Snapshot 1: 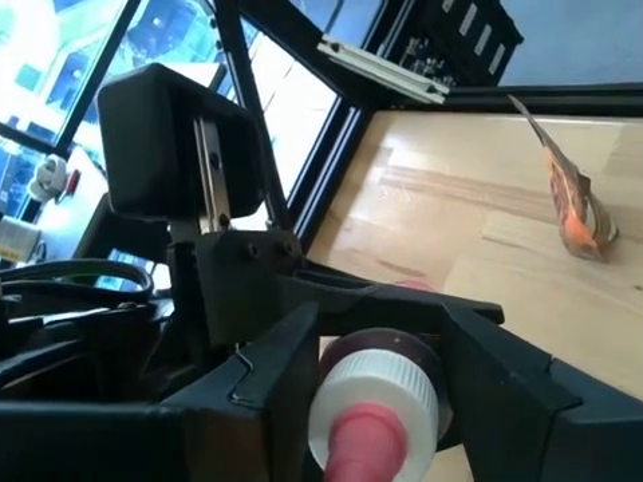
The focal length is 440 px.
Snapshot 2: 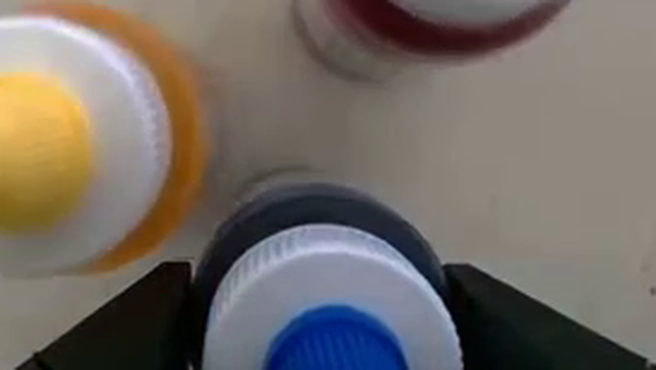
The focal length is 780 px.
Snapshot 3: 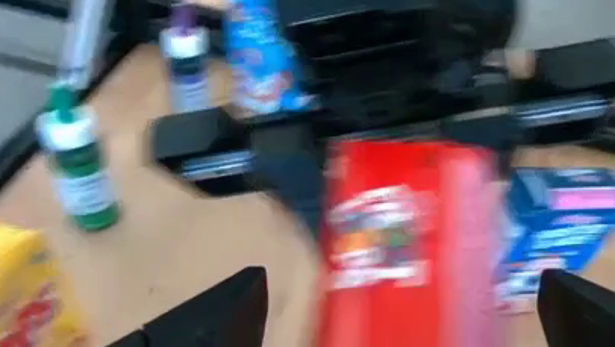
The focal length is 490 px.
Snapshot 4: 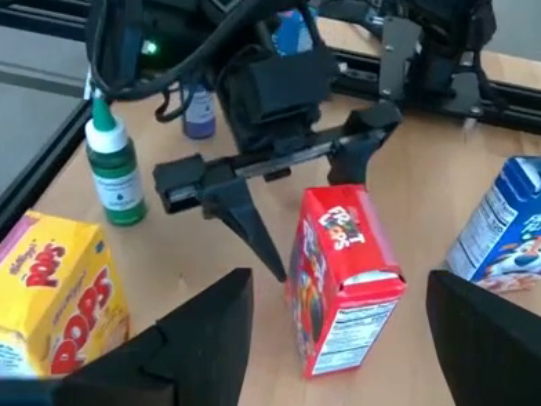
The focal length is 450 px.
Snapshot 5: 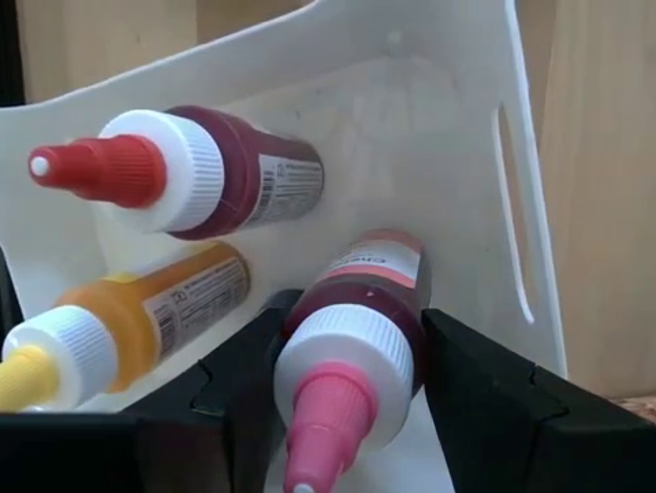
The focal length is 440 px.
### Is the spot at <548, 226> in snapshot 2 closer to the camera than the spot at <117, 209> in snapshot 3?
Yes

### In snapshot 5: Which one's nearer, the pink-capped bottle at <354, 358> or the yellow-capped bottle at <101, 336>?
The pink-capped bottle

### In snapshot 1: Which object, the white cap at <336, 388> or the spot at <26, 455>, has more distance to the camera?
The white cap at <336, 388>

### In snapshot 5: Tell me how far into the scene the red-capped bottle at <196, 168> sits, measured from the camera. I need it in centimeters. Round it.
Approximately 9 cm

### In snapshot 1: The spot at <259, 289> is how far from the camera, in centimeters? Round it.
Approximately 12 cm

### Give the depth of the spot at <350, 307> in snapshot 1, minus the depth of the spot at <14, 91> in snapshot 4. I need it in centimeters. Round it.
-168 cm

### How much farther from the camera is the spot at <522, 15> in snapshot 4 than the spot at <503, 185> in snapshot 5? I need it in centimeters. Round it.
255 cm

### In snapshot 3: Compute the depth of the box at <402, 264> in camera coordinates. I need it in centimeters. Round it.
Approximately 10 cm

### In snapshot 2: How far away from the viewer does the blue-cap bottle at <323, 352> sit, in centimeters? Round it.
Approximately 8 cm

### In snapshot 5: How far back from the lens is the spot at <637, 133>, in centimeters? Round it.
Approximately 16 cm

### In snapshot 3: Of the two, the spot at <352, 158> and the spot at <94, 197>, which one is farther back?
The spot at <94, 197>

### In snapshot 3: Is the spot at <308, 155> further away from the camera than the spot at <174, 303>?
No

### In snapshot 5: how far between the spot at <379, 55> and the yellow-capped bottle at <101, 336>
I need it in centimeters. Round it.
Approximately 14 cm

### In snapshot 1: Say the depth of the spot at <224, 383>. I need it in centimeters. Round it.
Approximately 7 cm

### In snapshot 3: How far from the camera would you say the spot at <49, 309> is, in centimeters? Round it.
Approximately 26 cm

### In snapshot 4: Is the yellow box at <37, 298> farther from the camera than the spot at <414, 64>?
No

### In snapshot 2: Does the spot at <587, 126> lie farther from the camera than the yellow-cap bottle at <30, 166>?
Yes

